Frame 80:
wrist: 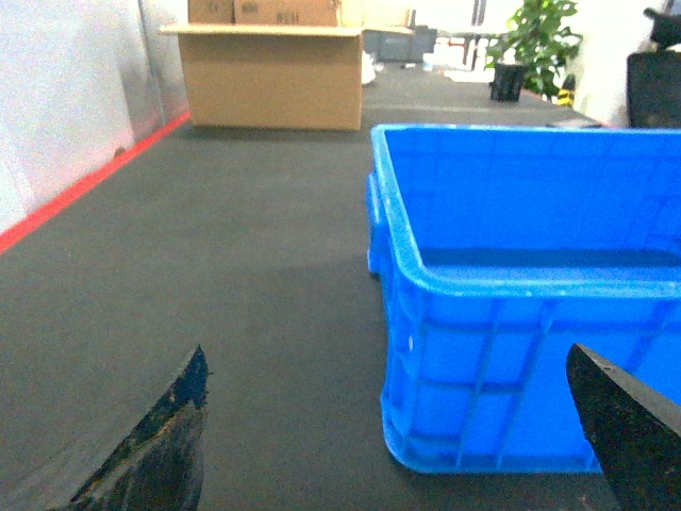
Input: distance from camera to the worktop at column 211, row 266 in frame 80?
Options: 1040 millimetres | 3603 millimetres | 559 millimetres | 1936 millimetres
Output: 559 millimetres
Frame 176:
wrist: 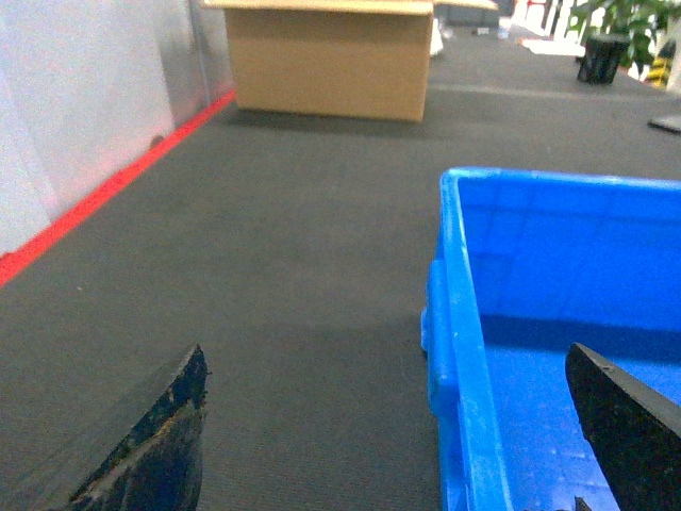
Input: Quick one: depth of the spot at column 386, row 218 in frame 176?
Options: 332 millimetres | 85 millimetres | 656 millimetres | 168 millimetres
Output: 656 millimetres
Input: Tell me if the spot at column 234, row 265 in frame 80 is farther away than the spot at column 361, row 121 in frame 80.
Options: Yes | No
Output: No
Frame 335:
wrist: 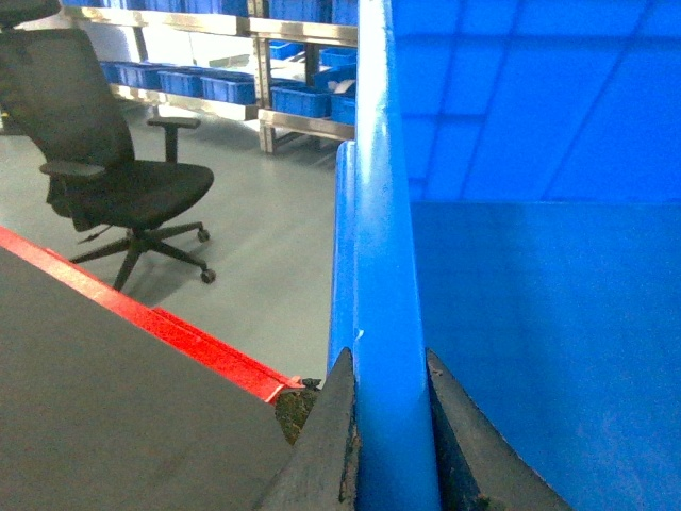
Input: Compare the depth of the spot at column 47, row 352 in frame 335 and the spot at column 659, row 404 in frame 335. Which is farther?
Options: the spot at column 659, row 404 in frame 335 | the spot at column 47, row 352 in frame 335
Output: the spot at column 47, row 352 in frame 335
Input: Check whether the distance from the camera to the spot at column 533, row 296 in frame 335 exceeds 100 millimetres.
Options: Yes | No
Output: Yes
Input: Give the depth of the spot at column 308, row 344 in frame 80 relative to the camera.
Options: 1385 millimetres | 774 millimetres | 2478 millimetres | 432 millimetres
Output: 432 millimetres
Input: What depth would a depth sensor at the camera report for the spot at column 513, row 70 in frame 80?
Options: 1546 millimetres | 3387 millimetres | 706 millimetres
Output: 1546 millimetres
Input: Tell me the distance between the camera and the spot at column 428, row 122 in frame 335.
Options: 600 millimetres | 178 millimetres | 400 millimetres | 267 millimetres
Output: 267 millimetres
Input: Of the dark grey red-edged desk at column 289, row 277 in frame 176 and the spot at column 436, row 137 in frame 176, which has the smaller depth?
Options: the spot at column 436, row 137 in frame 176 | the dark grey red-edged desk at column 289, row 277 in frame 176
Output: the dark grey red-edged desk at column 289, row 277 in frame 176
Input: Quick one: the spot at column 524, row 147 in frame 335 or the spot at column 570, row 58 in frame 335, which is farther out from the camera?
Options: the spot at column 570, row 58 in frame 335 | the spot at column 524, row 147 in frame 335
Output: the spot at column 524, row 147 in frame 335
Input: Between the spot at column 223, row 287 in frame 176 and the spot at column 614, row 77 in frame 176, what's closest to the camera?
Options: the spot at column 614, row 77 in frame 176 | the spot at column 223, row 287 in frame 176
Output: the spot at column 223, row 287 in frame 176
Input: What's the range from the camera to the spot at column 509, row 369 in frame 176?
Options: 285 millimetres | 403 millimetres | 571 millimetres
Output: 403 millimetres
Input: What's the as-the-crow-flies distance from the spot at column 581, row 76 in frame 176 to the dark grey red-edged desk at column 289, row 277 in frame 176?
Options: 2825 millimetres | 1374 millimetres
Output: 1374 millimetres
